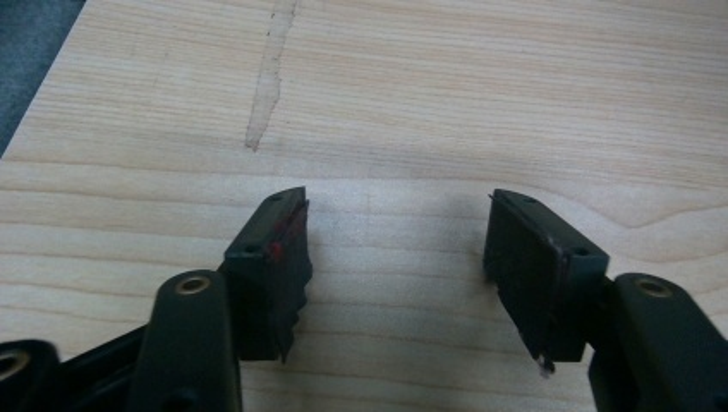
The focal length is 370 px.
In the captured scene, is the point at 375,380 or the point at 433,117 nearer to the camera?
the point at 375,380

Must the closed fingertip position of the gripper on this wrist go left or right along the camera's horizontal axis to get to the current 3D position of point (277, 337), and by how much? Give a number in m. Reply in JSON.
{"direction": "left", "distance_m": 0.027}

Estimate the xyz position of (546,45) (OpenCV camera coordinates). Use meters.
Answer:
(0.071, -0.062, 0.143)

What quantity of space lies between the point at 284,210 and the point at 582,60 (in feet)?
0.420

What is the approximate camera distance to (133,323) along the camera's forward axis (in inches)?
3.96

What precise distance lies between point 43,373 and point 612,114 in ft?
0.537

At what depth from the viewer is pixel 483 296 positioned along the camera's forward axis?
0.105m

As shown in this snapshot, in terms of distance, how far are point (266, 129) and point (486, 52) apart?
0.286 ft

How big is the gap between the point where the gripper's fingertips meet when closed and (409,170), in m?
0.017

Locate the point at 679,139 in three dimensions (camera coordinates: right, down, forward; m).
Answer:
(0.107, -0.023, 0.126)

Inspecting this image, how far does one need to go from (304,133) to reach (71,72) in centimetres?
9.1

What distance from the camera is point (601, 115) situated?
13.0cm

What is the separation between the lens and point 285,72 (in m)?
0.136

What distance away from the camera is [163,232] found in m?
0.111

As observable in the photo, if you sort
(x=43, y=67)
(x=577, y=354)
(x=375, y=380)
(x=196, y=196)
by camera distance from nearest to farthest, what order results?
(x=577, y=354), (x=375, y=380), (x=196, y=196), (x=43, y=67)

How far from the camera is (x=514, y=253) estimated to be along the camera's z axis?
8.2 centimetres

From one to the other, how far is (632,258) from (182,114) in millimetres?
151

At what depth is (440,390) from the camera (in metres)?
0.095

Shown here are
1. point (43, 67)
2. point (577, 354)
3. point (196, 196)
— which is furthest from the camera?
point (43, 67)

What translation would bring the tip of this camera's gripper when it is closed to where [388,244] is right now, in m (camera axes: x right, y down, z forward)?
(-0.003, 0.009, -0.001)

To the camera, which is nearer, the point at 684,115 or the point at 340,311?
the point at 340,311

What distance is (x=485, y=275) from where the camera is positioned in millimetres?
107

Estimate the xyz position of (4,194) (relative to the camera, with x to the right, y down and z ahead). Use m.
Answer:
(-0.112, -0.004, 0.116)

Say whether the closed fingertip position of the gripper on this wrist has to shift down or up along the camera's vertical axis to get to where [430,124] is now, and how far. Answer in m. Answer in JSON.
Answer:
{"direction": "up", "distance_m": 0.030}

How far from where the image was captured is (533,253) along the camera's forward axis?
7.6 centimetres

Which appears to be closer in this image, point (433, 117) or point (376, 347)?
point (376, 347)

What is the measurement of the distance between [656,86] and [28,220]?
21.6 cm
